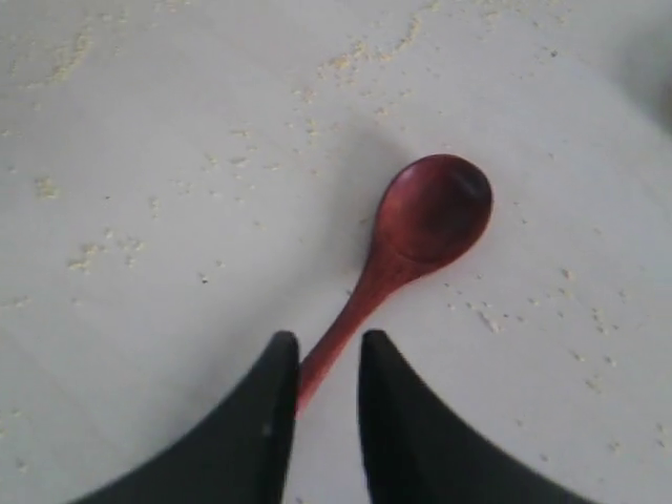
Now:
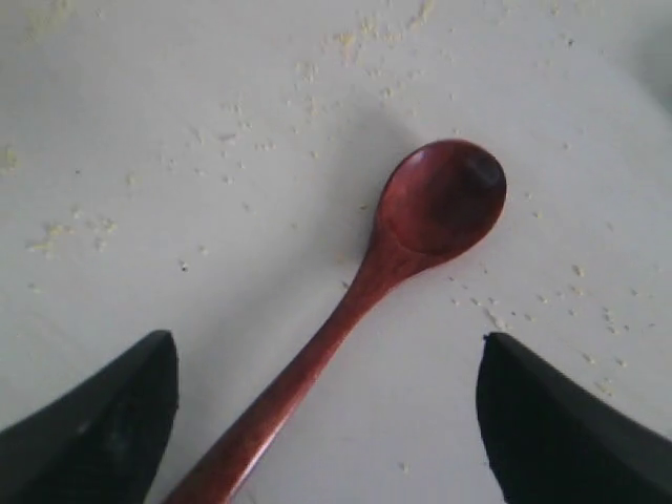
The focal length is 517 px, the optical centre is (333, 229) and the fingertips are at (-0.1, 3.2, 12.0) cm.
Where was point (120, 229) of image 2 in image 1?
[146, 247]
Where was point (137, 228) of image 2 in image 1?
[161, 246]
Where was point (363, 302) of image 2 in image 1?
[365, 308]
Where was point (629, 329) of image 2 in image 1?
[618, 329]
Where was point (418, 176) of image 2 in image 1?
[411, 191]
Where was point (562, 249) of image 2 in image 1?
[551, 254]
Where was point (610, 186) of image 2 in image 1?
[596, 193]
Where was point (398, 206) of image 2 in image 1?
[394, 219]
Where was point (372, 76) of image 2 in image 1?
[366, 96]
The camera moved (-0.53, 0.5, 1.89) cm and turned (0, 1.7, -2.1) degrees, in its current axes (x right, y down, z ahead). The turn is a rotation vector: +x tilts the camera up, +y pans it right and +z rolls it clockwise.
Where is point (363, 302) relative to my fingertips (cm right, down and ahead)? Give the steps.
Same point in image 1: (365, 308)
Lens distortion: small
With the camera's turn undone = (365, 308) rotated by (0, -1.7, 2.1) degrees = (347, 309)
Shift in x = 347 - 363 = -16 px
Pixels from centre = 347 - 333 = 14 px
Depth = (focal length × move right - pixels from centre × move ahead) / shift = (517 × (-0.53) - 14 × 1.89) / (-16) = (-274.01 - 26.46) / (-16) = -300.47 / (-16) = 18.8 cm
Right of the camera = (x - centre x) × depth / focal length = (363 - 333) × 18.8 / 517 = 1.1 cm
Down from the camera = (y - centre y) × depth / focal length = (302 - 229) × 18.8 / 517 = 2.7 cm
From the fingertips = (right, down, depth) - fingertips = (1.1, 2.7, 18.8) - (-0.1, 3.2, 12.0) = (1.2, -0.5, 6.8) cm
Is that point where the fingertips would close? no
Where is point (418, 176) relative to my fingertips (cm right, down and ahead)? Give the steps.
Same point in image 1: (411, 191)
Lens distortion: small
With the camera's turn undone = (411, 191) rotated by (0, -1.7, 2.1) degrees = (397, 194)
Shift in x = 397 - 418 = -21 px
Pixels from centre = 397 - 333 = 64 px
Depth = (focal length × move right - pixels from centre × move ahead) / shift = (517 × (-0.53) - 64 × 1.89) / (-21) = (-274.01 - 120.96) / (-21) = -394.97 / (-21) = 18.8 cm
Right of the camera = (x - centre x) × depth / focal length = (418 - 333) × 18.8 / 517 = 3.1 cm
Down from the camera = (y - centre y) × depth / focal length = (176 - 229) × 18.8 / 517 = -1.9 cm
From the fingertips = (right, down, depth) - fingertips = (3.1, -1.9, 18.8) - (-0.1, 3.2, 12.0) = (3.2, -5.1, 6.8) cm
Is that point where the fingertips would close? no
